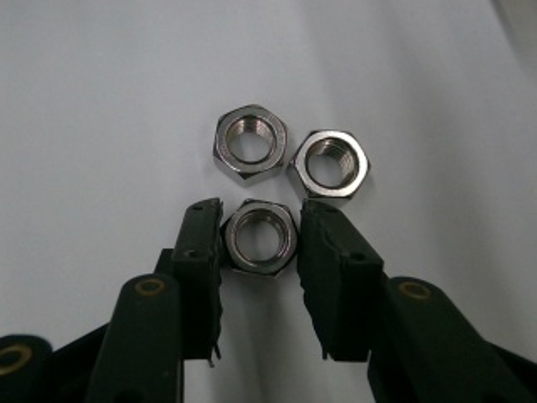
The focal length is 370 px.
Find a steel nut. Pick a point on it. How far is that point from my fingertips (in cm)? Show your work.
Where the fingertips would meet: at (253, 222), depth ≈ 11.2 cm
Steel nut: at (329, 143), depth ≈ 11.3 cm
Ahead = object depth − fingertip depth = 11.3 − 11.2 = 0.1 cm
Right of the fingertips ≈ 2.4 cm
Down from the fingertips ≈ -2.4 cm
Total distance = √(ahead² + right² + down²) = √(0.1² + 2.4² + (-2.4)²) = 3.4 cm
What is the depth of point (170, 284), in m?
0.067
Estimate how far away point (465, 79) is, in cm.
12.6
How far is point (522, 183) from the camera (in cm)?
11.8
